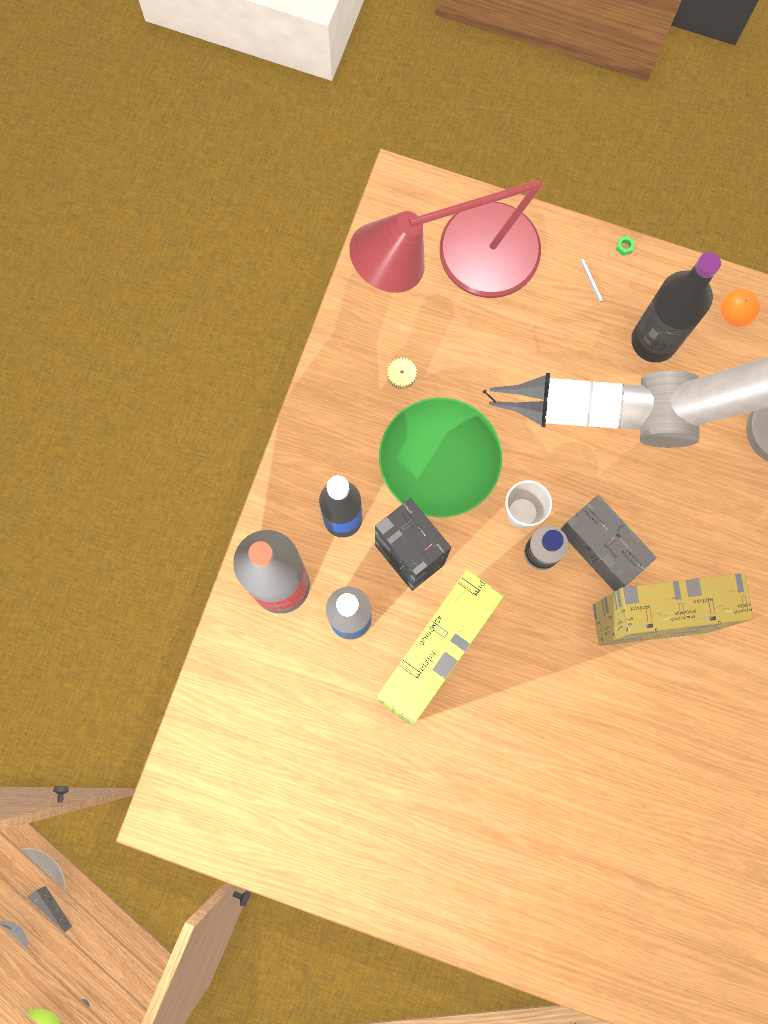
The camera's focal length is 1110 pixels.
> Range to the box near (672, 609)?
4.9 ft.
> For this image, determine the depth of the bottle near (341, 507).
5.1 ft.
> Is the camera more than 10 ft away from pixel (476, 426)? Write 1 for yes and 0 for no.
0
